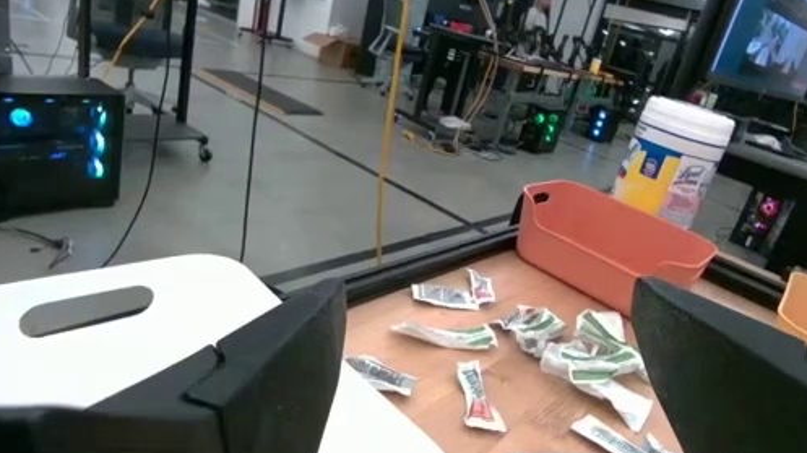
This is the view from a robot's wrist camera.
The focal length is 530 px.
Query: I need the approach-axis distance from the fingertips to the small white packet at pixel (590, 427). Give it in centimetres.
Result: Around 18.1 cm to go.
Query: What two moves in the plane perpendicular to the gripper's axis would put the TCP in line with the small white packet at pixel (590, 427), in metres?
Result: Go 0.091 m to the right and 0.204 m down.
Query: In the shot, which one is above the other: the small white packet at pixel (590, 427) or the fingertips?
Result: The fingertips appear above the small white packet at pixel (590, 427) in the shot.
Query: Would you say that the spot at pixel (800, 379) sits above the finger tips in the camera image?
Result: No.
